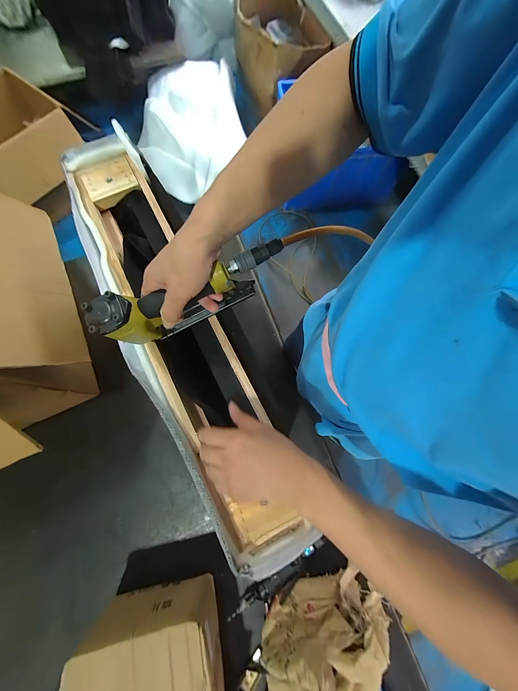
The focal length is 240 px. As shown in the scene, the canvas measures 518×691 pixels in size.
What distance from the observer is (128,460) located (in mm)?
766

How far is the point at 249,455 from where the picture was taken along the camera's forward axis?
28.1 centimetres

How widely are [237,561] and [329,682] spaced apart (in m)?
0.51

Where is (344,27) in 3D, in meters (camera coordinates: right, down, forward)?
(0.575, -2.132, 1.636)

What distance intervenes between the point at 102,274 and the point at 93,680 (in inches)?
31.08

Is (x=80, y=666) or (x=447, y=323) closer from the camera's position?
(x=447, y=323)

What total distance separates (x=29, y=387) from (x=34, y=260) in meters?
0.31

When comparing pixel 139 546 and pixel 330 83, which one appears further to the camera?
pixel 139 546

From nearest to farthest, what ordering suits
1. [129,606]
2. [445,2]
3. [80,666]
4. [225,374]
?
[445,2]
[225,374]
[80,666]
[129,606]

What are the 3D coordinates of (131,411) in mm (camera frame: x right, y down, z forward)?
(-429, 222, 824)

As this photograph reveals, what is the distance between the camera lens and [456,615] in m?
0.20

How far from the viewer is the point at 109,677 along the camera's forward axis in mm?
492

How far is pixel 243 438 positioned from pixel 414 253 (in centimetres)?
25.8

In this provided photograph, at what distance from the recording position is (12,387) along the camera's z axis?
1.778 feet

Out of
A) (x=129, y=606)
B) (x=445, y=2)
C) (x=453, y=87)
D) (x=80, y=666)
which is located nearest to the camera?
(x=445, y=2)

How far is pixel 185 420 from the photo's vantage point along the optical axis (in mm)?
358

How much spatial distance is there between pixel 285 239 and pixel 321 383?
0.816 feet

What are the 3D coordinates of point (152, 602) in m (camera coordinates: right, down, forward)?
(-0.258, 0.621, 0.589)

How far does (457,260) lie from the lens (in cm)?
18.3

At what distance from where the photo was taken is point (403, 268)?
0.23 meters

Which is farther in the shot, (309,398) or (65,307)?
(65,307)

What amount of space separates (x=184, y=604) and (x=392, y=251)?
83.3 cm

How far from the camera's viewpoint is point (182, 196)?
1.49 meters
